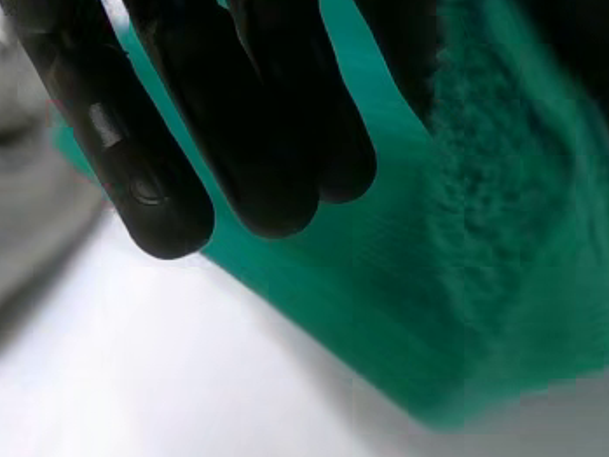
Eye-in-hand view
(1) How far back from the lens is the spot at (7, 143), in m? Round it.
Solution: Close to 0.42m.
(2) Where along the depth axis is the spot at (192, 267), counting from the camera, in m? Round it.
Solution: The spot at (192, 267) sits about 0.27m away.
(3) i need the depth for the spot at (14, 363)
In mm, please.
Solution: 315mm or so.
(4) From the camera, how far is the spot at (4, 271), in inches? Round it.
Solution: Roughly 13in from the viewpoint.
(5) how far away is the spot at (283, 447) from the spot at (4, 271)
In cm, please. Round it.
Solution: About 18cm apart.
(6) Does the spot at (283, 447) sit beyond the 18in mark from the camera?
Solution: no
